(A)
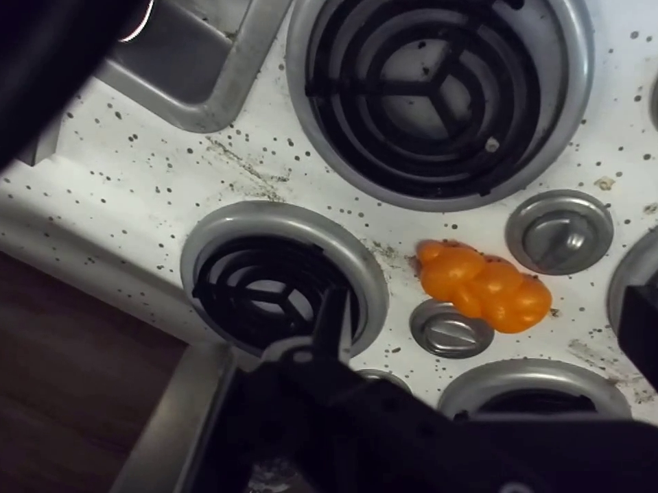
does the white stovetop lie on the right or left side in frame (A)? Left
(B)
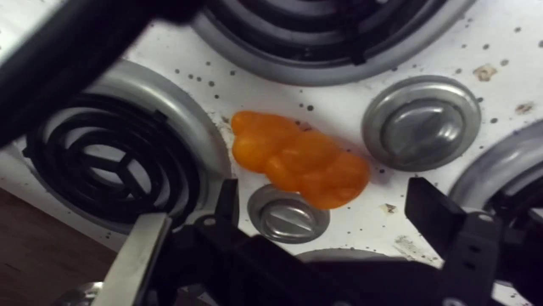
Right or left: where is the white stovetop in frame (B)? Right
